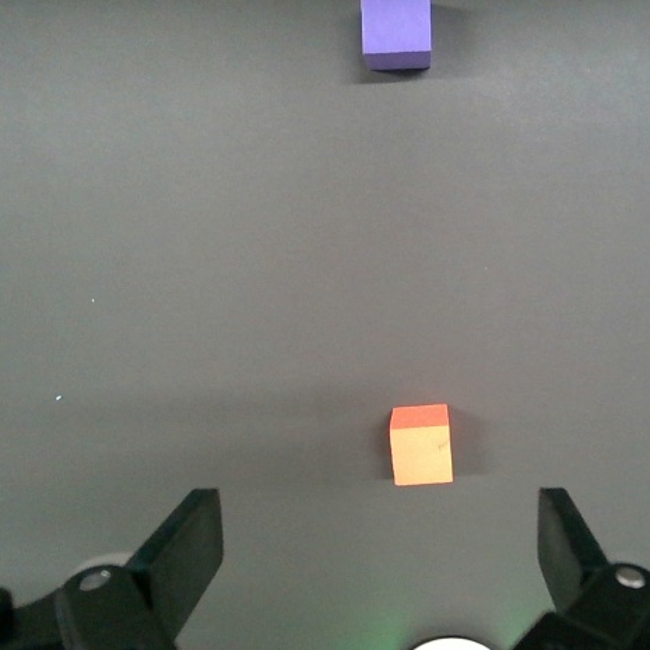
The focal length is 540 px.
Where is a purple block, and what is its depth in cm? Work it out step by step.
Location: (396, 20)
Edges: (362, 24), (429, 24)
Size in the image = 429 - 362 = 67 px
Real size ≈ 6.0 cm
Distance from the camera = focal length × real size / size in the image = 540 × 6.0 / 67 = 48.4 cm
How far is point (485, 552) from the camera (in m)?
0.637
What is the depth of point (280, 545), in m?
0.645
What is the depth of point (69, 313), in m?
0.600
